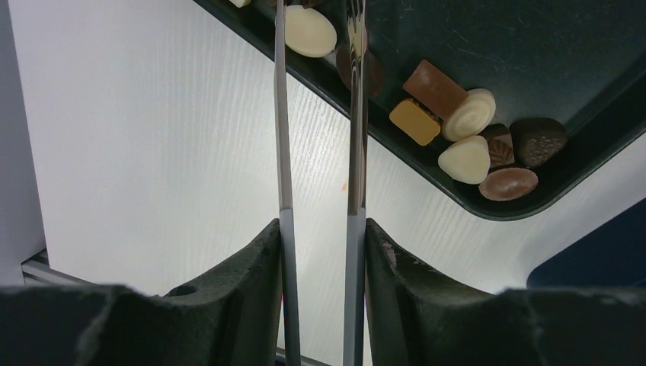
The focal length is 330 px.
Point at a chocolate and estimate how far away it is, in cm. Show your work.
Pixel: (429, 85)
Opposite edges: (413, 73), (457, 107)
Apparent size = sqrt((457 - 413)**2 + (107 - 73)**2) = 56 px
Physical size ~ 3.5 cm
Distance = focal length * physical size / apparent size = 330 * 3.5 / 56 = 20.6 cm
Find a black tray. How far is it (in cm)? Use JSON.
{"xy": [552, 53], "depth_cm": 19.7}
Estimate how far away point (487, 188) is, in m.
0.219
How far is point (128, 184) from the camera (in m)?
0.296
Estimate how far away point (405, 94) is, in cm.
22.1
